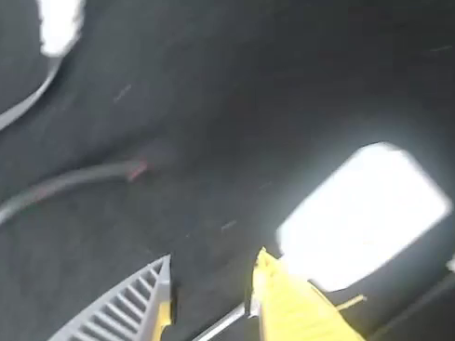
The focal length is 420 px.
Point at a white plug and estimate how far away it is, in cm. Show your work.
Location: (60, 7)
Opposite edges: (41, 24), (82, 24)
Size in the image = 82 - 41 = 41 px
Actual size ≈ 1.4 cm
Distance = focal length · actual size / size in the image = 420 · 1.4 / 41 = 14.3 cm
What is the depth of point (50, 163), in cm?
15.9
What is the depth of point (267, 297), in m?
0.107
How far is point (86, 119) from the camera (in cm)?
15.5
